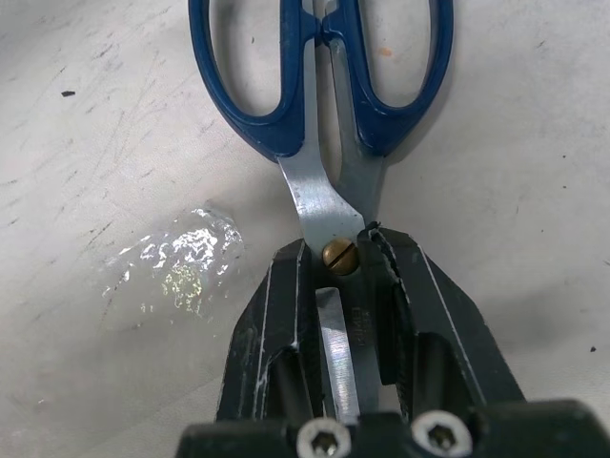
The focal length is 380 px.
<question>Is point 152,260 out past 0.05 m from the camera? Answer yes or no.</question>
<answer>Yes</answer>
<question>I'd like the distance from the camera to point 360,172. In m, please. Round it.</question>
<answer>0.11 m</answer>
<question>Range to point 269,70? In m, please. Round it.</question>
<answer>0.12 m</answer>
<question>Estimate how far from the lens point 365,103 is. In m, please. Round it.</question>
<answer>0.11 m</answer>
